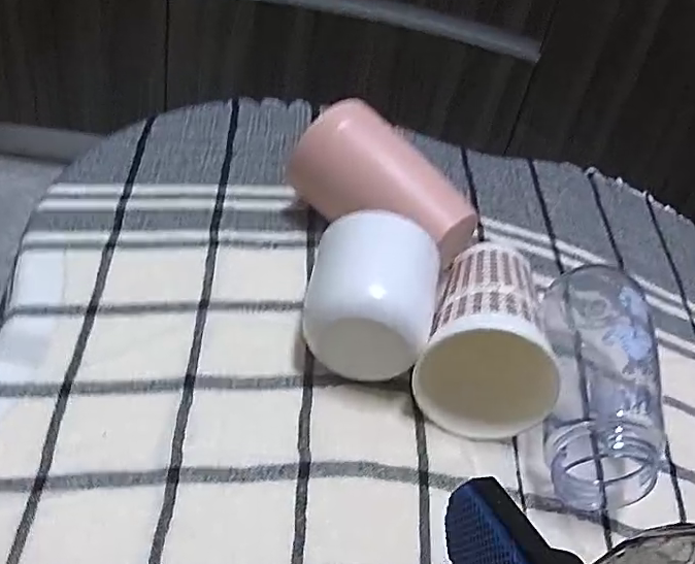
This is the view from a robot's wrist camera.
Operator: How far does the camera sit from the spot at (152, 516), in centimeters? Answer in a sentence.
Robot: From the viewpoint of this photo, the spot at (152, 516) is 25.0 cm away.
Operator: Answer this for the image: the spot at (88, 545) closer to the camera than the spot at (675, 561)? Reply YES or NO.
Robot: NO
Operator: Which object has the greater depth, the spot at (7, 35) or the spot at (580, 341)? Answer in a sentence.
Robot: Looking at the spot at (7, 35) and the spot at (580, 341), the one further back is the spot at (7, 35).
Operator: From this vantage point, how far off is the spot at (312, 390), in centimeters? Answer in a sentence.
Robot: The range from the camera to the spot at (312, 390) is 32.1 cm.
